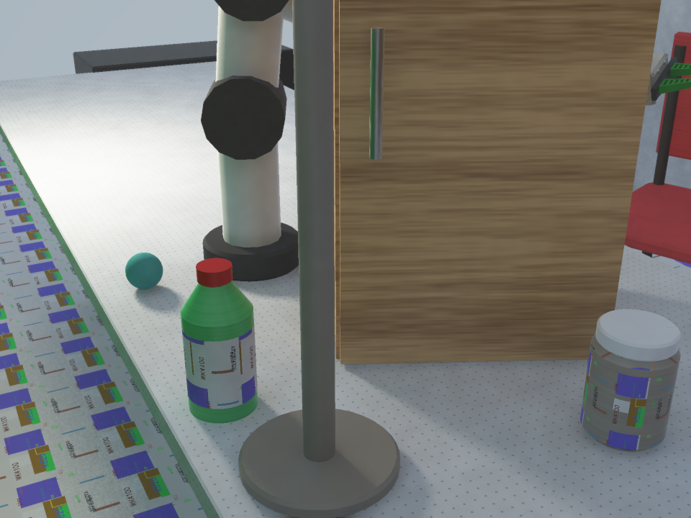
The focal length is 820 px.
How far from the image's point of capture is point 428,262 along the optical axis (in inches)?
30.09

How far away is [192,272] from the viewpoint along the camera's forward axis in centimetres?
100.5

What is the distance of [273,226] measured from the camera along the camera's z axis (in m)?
0.994

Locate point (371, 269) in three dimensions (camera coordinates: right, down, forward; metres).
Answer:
(0.024, 0.010, 0.764)

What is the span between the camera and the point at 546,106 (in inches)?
27.88

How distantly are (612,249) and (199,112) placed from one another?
1154mm

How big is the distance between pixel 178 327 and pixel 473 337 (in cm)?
31.2

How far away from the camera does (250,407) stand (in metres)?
0.730

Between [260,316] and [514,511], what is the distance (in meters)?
0.379

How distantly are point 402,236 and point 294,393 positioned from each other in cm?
17.6

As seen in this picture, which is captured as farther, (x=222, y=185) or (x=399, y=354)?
(x=222, y=185)

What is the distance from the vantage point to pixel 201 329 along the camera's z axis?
26.90 inches

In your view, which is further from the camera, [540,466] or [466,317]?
[466,317]

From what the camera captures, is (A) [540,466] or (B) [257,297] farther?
(B) [257,297]

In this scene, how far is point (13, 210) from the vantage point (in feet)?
10.824

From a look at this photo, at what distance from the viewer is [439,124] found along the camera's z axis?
0.711 m

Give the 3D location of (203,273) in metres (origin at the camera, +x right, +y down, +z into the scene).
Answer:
(-0.117, 0.012, 0.680)
